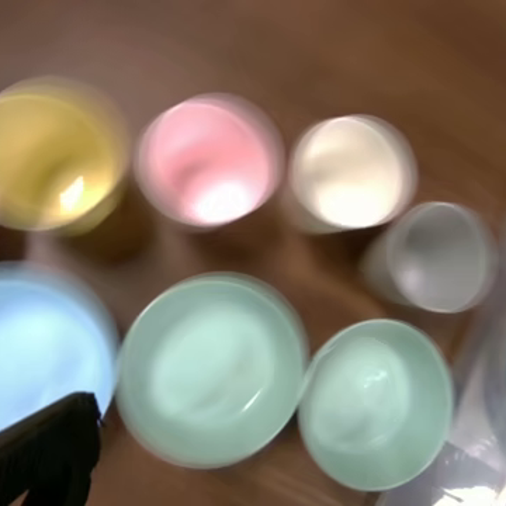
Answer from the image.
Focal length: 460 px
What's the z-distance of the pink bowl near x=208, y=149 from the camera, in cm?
The distance from the camera to the pink bowl near x=208, y=149 is 33.0 cm.
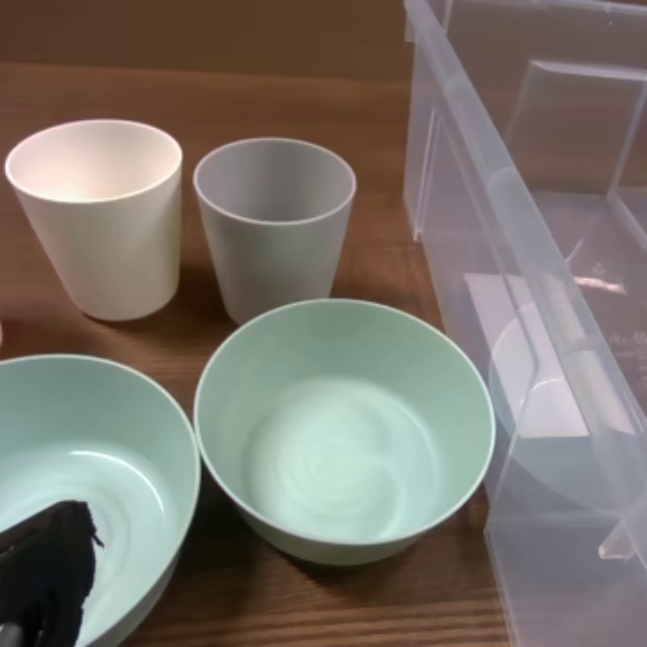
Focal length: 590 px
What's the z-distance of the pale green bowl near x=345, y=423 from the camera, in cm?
The distance from the camera to the pale green bowl near x=345, y=423 is 28.0 cm.
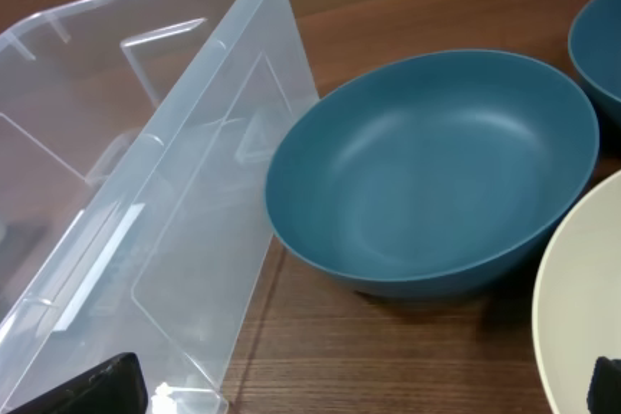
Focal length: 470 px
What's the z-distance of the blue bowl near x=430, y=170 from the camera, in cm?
The distance from the camera to the blue bowl near x=430, y=170 is 33.4 cm.
